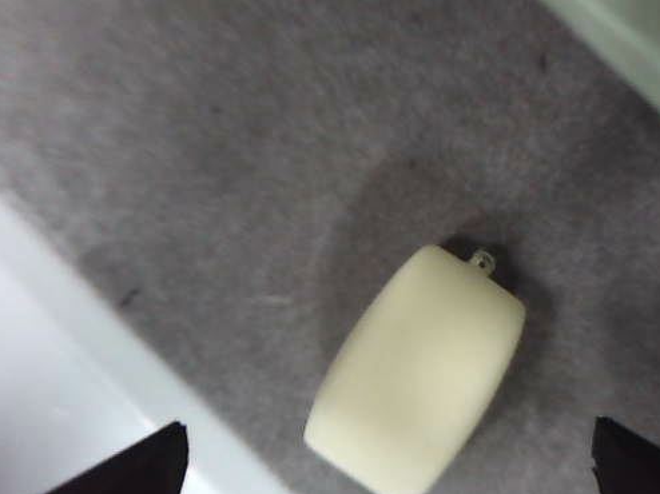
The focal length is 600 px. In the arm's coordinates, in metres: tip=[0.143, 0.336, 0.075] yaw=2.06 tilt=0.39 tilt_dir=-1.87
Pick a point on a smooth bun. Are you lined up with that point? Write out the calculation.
Smooth bun: at (418, 373)
Where the gripper would land: (419, 410)
Gap right in the image ~ -0.001 m
Gap up in the image ~ 0.009 m
Image right, in the arm's axes = (cos(yaw), sin(yaw)) = (cos(2.06), sin(2.06)) = (-0.470, 0.883)
Image up, in the arm's axes = (-sin(yaw), cos(yaw)) = (-0.883, -0.470)
Move = gap right * image right + gap up * image up = -0.001 * (-0.470, 0.883) + 0.009 * (-0.883, -0.470) = (-0.007, -0.005) m
New position = tip + move = (0.143, 0.336) + (-0.007, -0.005) = (0.136, 0.331) m
Length of the move = sqrt((-0.007)**2 + (-0.005)**2) = 0.009 m
Lined up (within 0.02 m)? 0.009 < 0.02, so yes
